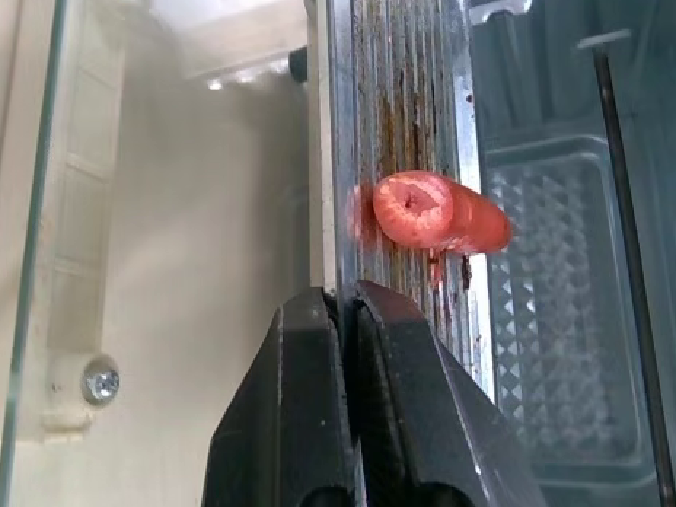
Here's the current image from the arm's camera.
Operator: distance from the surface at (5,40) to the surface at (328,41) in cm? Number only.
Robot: 10.8
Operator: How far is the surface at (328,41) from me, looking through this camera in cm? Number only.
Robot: 10.7
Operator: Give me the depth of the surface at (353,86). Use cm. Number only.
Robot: 11.9
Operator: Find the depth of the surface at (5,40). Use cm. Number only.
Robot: 15.8
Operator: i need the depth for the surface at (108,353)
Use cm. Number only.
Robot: 16.9
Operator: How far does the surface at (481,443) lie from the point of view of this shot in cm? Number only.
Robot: 6.2
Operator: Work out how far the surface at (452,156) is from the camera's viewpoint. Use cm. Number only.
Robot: 19.9
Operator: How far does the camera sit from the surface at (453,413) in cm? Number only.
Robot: 6.5
